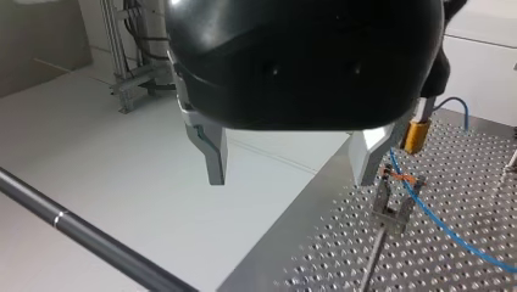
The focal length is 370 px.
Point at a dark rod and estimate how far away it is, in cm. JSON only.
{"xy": [117, 254], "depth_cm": 46.4}
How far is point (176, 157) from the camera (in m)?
1.768
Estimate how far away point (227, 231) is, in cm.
140.7
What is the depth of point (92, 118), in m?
2.036
